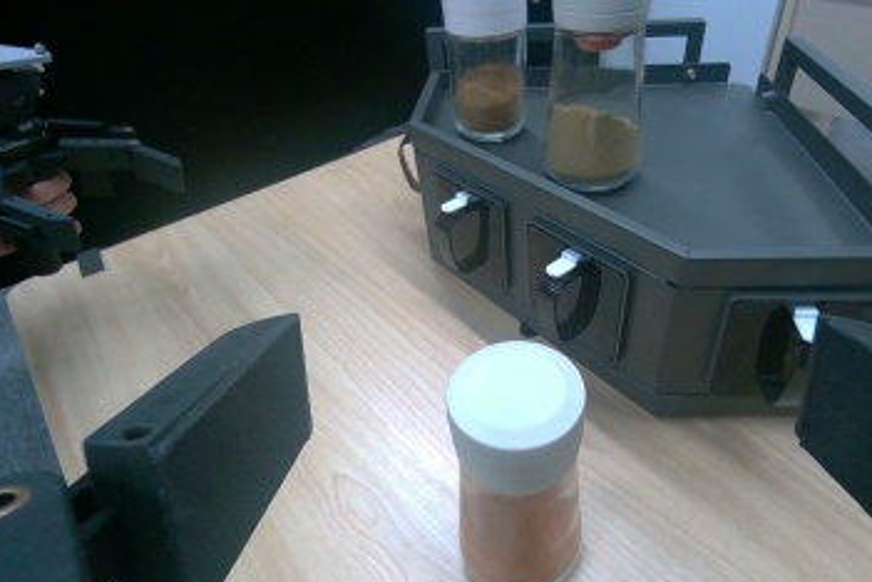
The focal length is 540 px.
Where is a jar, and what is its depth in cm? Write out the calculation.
Position in the image: (515, 486)
Edge pixels: (460, 468), (577, 468)
Span in pixels = 577 - 460 = 117 px
Actual span ≈ 5.1 cm
Distance = focal length * actual span / span in pixels = 540 * 5.1 / 117 = 23.5 cm
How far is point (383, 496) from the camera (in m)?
0.347
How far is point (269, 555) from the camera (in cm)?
32.3
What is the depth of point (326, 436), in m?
0.385
